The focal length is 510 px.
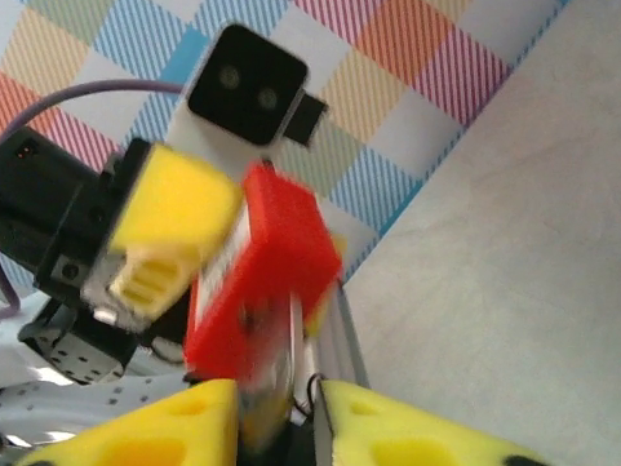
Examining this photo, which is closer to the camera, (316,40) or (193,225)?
(193,225)

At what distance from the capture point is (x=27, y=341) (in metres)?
0.317

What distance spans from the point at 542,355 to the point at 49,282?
0.292 m

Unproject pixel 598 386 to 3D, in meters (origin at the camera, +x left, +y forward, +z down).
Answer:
(-0.155, 0.289, 0.083)

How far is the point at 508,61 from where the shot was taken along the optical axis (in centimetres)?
62.3

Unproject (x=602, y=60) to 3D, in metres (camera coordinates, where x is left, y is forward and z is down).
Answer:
(-0.249, 0.448, -0.149)

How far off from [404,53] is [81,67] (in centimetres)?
39.2

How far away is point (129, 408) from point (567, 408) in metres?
0.300

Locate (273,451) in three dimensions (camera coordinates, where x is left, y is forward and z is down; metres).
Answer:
(0.030, 0.400, 0.170)

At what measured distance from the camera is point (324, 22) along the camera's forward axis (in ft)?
1.940

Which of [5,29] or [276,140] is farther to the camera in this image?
[5,29]

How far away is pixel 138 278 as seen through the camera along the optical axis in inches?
5.60

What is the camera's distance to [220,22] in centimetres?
58.3

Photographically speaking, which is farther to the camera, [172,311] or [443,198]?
[443,198]

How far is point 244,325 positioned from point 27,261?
189mm

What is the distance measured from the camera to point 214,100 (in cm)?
20.2

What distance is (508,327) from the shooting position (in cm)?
37.2

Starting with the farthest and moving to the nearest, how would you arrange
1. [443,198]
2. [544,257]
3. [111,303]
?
[443,198]
[544,257]
[111,303]

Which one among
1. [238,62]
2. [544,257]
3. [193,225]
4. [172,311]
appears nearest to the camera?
[193,225]

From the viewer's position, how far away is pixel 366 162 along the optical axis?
0.659 meters

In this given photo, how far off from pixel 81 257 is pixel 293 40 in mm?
481

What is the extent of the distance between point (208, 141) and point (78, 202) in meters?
0.059

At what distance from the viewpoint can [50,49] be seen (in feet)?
1.906
